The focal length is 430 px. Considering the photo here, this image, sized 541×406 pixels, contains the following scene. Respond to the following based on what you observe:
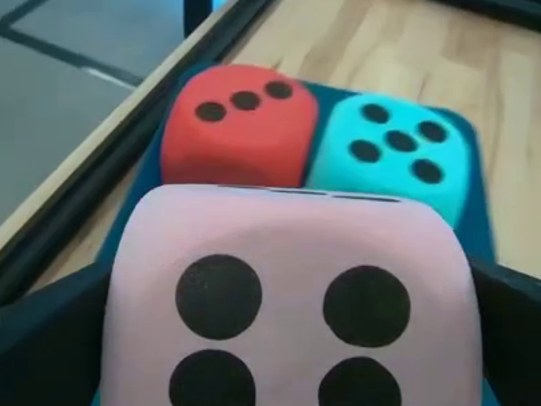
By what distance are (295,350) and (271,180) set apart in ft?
0.499

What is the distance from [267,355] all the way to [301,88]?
198 millimetres

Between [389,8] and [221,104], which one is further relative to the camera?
[389,8]

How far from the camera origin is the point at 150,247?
0.084 m

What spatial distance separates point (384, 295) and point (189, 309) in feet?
0.122

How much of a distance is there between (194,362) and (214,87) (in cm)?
18.9

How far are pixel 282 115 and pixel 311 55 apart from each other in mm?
202

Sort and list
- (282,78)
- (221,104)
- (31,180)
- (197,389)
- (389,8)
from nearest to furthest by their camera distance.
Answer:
(197,389)
(221,104)
(282,78)
(389,8)
(31,180)

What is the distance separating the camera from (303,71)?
0.396m

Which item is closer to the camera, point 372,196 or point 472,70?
point 372,196

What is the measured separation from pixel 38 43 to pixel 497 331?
202.9 cm

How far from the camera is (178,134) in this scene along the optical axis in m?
0.227

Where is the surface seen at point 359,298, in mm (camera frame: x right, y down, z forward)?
(17, 18, 83)

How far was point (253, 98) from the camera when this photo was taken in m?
0.241

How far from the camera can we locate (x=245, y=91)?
243 millimetres

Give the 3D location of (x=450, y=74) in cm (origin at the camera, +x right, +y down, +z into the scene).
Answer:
(17.2, -12.4, 41.8)

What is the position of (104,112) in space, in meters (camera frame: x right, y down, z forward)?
(-0.596, -0.324, 1.521)

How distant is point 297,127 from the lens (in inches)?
9.17

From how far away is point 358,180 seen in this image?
218mm

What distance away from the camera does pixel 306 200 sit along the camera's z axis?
0.290 feet

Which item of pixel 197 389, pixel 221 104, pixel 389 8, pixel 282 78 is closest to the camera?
pixel 197 389

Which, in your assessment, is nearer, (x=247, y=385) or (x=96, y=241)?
(x=247, y=385)

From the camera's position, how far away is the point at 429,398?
0.084m
